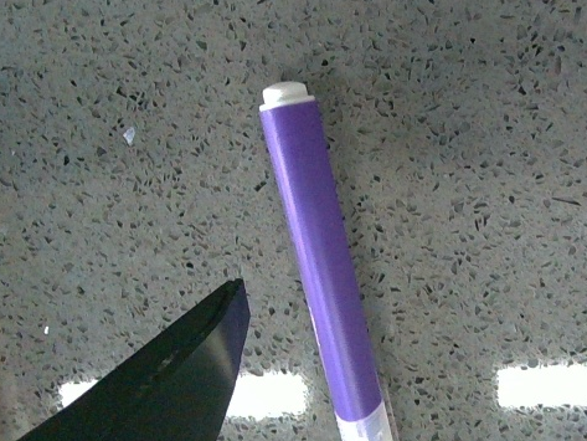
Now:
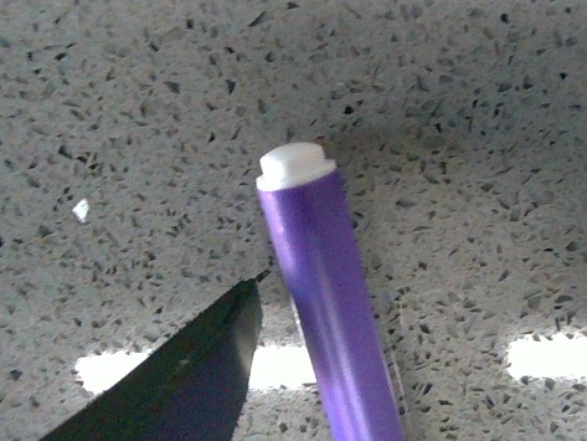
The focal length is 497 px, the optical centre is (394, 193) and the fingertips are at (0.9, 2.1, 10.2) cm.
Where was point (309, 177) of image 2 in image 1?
[297, 101]
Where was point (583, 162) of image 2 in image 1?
[490, 101]
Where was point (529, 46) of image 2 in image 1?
[448, 20]
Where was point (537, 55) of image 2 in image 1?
[454, 25]
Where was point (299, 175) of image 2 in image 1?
[290, 99]
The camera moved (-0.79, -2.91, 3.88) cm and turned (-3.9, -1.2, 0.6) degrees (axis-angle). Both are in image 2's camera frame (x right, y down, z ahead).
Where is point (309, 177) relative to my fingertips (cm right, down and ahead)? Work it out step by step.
In image 1: (297, 101)
Lens distortion: small
Without the rotation = (297, 101) rotated by (3.9, 1.2, -0.6) degrees = (305, 67)
Disparity in y = 67 − 177 = -110 px
Pixels from centre = 67 − 193 = -126 px
Depth = (focal length × move down − pixels from centre × move ahead) / disparity = (497 × (-2.91) − (-126) × 3.88) / (-110) = (-1446.27 − (-488.88)) / (-110) = -957.39 / (-110) = 8.7 cm
Right of the camera = (x − centre x) × depth / focal length = (309 − 394) × 8.7 / 497 = -1.5 cm
Down from the camera = (y − centre y) × depth / focal length = (177 − 193) × 8.7 / 497 = -0.3 cm
Offset = (right, down, depth) − fingertips = (-1.5, -0.3, 8.7) − (0.9, 2.1, 10.2) = (-2.4, -2.4, -1.5) cm
Would closing now pinch that exact spot? no
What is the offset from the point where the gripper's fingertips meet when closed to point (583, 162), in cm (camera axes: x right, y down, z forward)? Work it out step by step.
In image 1: (490, 101)
Lens distortion: small
Without the rotation = (490, 101) rotated by (3.9, 1.2, -0.6) degrees = (501, 64)
Disparity in y = 64 − 162 = -98 px
Pixels from centre = 64 − 193 = -129 px
Depth = (focal length × move down − pixels from centre × move ahead) / disparity = (497 × (-2.91) − (-129) × 3.88) / (-98) = (-1446.27 − (-500.52)) / (-98) = -945.75 / (-98) = 9.7 cm
Right of the camera = (x − centre x) × depth / focal length = (583 − 394) × 9.7 / 497 = 3.7 cm
Down from the camera = (y − centre y) × depth / focal length = (162 − 193) × 9.7 / 497 = -0.6 cm
Offset = (right, down, depth) − fingertips = (3.7, -0.6, 9.7) − (0.9, 2.1, 10.2) = (2.8, -2.7, -0.5) cm
Would closing now pinch that exact spot? no
